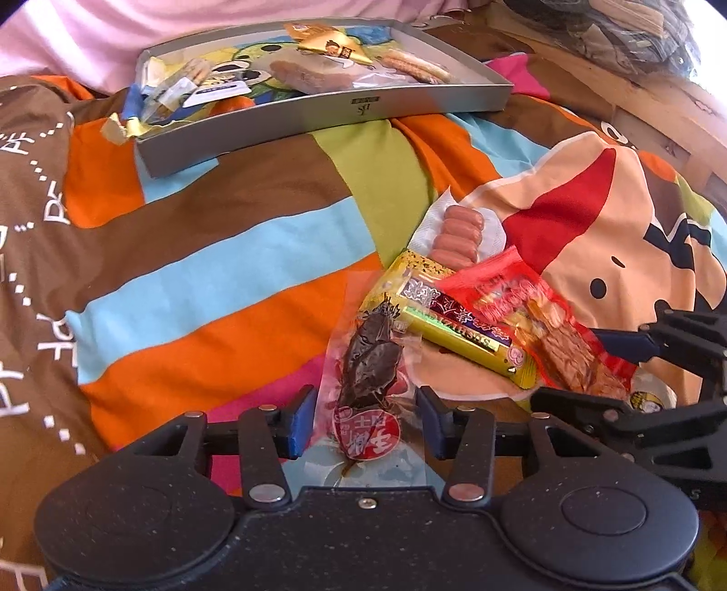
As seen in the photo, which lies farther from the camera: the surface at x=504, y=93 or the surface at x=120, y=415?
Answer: the surface at x=504, y=93
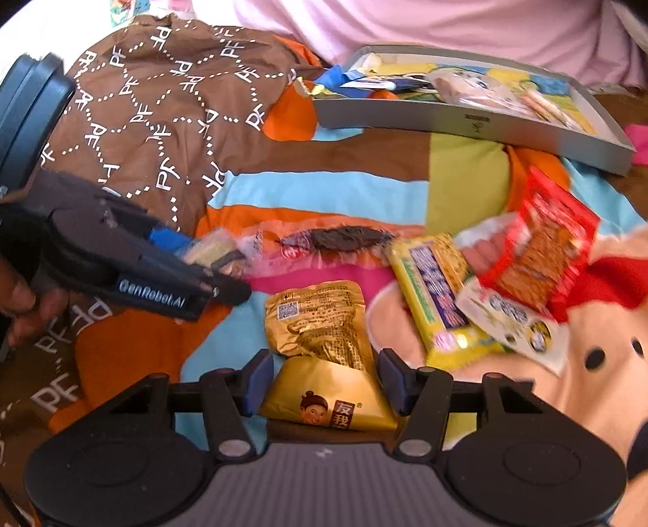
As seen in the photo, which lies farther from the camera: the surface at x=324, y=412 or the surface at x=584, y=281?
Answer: the surface at x=584, y=281
